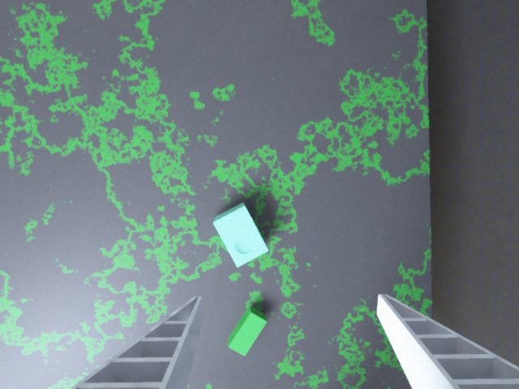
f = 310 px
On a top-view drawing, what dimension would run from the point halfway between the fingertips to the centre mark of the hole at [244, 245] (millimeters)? around 63mm
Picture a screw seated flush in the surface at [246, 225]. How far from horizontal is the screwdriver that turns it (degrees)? around 90°
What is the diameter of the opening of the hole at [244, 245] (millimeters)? around 27mm
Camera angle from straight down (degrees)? around 8°
